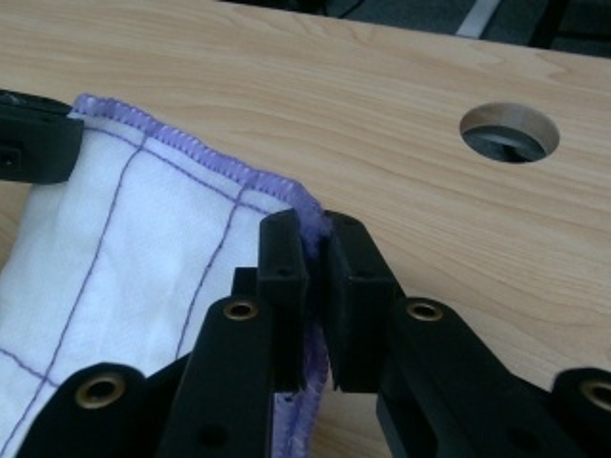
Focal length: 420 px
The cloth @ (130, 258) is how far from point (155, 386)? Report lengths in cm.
The distance separating point (155, 386) and the cloth @ (130, 258) is roughly 5.8 centimetres.
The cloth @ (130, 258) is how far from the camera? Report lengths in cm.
From the viewpoint of this photo, the cloth @ (130, 258) is 11.1 centimetres away.
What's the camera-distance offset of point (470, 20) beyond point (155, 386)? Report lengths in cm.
Point (470, 20) is more remote from the camera than point (155, 386) by 133.6 centimetres.
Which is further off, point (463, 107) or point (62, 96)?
Of point (463, 107) and point (62, 96), the one with the larger depth is point (62, 96).
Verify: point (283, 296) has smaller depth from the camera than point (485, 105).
yep
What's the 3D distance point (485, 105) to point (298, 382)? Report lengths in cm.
Going straight from point (485, 105) to point (298, 382) covers 22.6 centimetres.
